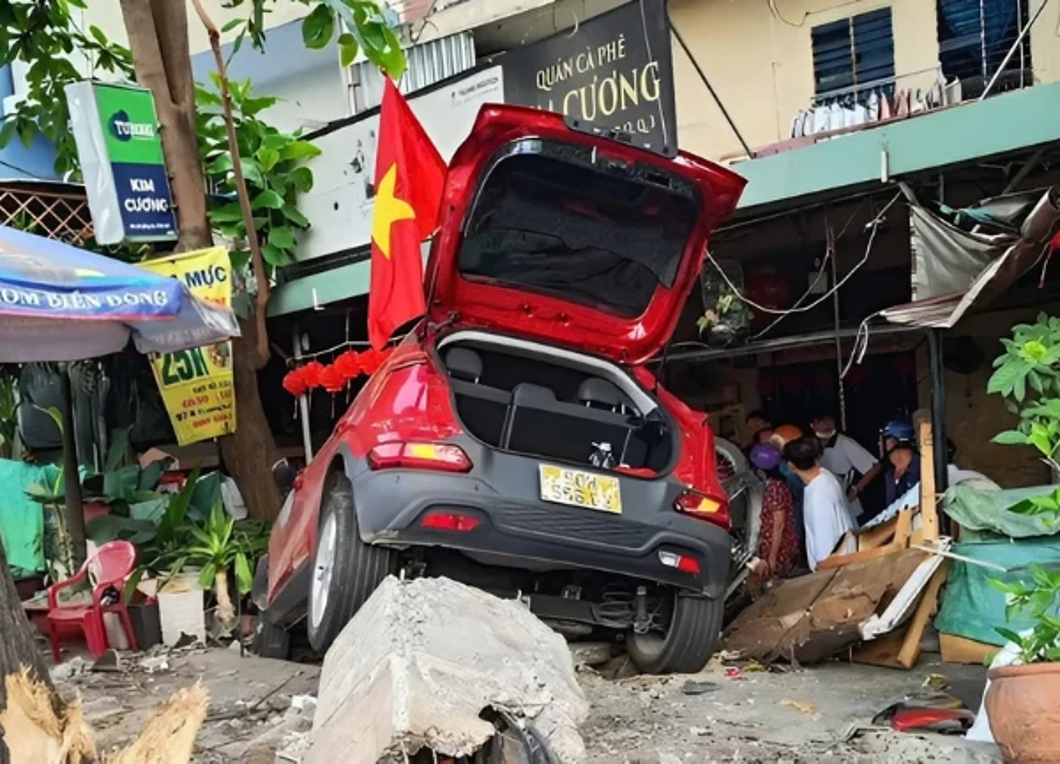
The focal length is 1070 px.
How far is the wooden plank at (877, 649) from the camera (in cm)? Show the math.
Endpoints: (852, 649), (900, 649)
Actual span ≈ 26.8 cm
Span in the image = 900 - 852 = 48 px
Depth = focal length · actual span / span in the image = 1070 · 26.8 / 48 = 597.4 cm
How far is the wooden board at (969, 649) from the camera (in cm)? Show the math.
Endpoints: (938, 637), (999, 649)
Actual span ≈ 32.9 cm
Span in the image = √((999 - 938)² + (649 - 637)²) = 62 px
Depth = focal length · actual span / span in the image = 1070 · 32.9 / 62 = 567.8 cm
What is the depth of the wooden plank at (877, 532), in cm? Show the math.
Endpoints: (857, 539), (895, 530)
Actual span ≈ 24.2 cm
Span in the image = √((895 - 857)² + (539 - 530)²) = 39 px
Depth = focal length · actual span / span in the image = 1070 · 24.2 / 39 = 663.9 cm
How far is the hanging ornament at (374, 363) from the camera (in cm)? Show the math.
Endpoints: (391, 347), (366, 375)
Actual span ≈ 30.2 cm
Span in the image = √((391 - 366)² + (375 - 347)²) = 38 px
Depth = focal length · actual span / span in the image = 1070 · 30.2 / 38 = 850.4 cm
